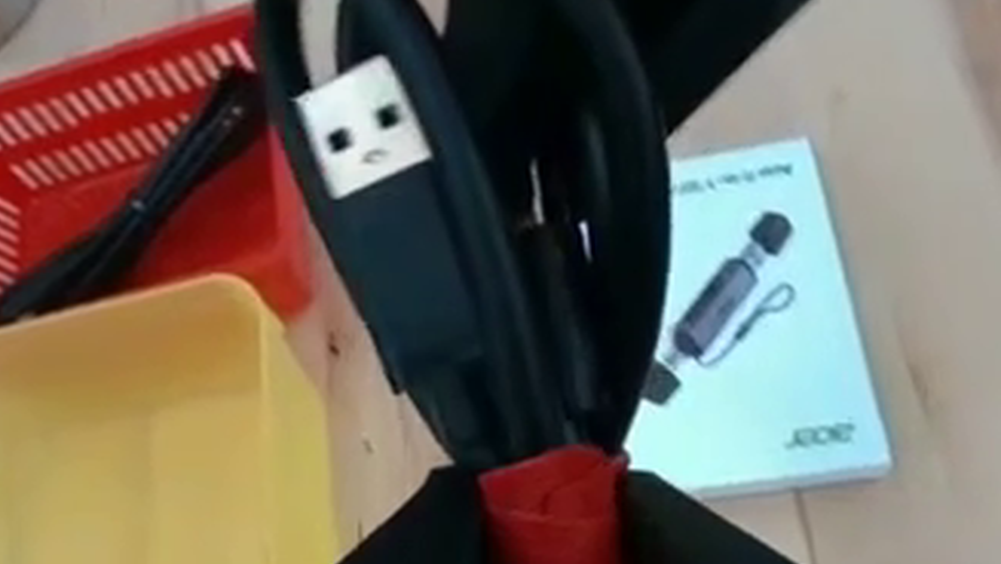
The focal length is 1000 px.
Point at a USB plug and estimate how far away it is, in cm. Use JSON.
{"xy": [365, 121], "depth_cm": 10.1}
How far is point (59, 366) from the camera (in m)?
0.347
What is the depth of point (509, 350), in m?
0.098
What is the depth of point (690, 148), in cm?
36.4
